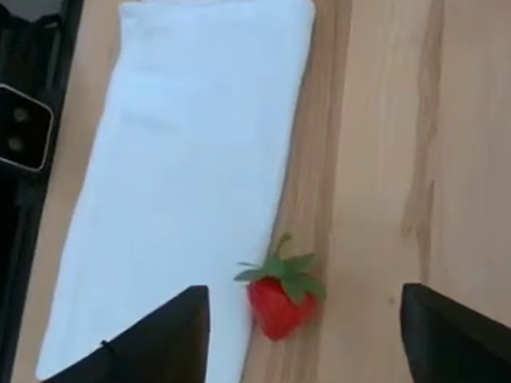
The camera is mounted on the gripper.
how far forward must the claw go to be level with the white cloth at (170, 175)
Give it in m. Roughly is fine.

around 0.17 meters

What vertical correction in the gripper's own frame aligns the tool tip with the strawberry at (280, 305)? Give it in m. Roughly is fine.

down: 0.06 meters

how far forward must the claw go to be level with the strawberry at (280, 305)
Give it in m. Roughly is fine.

around 0.09 meters

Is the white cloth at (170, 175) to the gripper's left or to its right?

left

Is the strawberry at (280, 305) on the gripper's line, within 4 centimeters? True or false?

false

